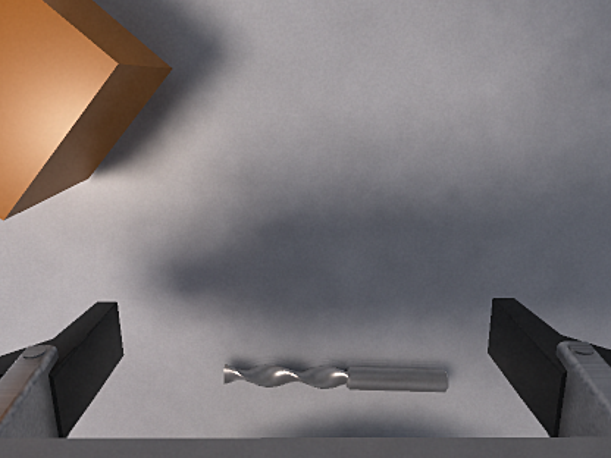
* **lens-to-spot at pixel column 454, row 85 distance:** 13.9 centimetres
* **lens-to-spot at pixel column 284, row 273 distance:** 15.7 centimetres
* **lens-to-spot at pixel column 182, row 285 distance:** 15.7 centimetres
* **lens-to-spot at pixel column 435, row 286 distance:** 16.1 centimetres
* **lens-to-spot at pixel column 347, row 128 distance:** 14.2 centimetres
